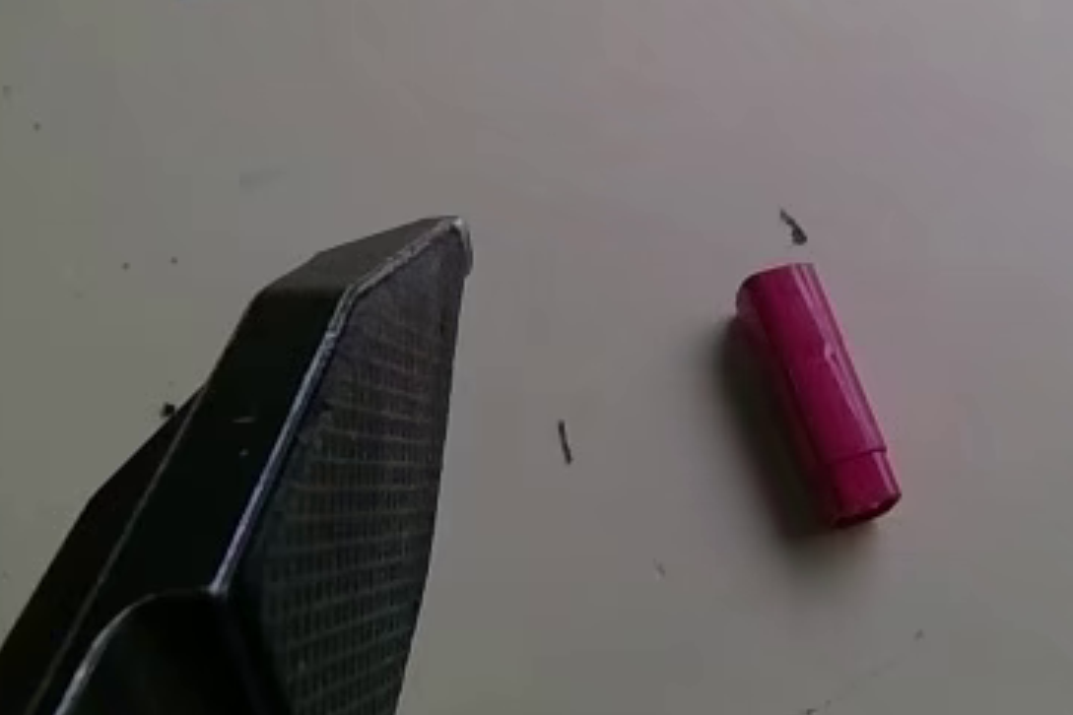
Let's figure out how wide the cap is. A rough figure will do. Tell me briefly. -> About 1 cm.
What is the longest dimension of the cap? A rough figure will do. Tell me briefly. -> Looks like 3 cm.
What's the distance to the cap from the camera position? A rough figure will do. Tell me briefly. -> Roughly 14 cm from the viewpoint.
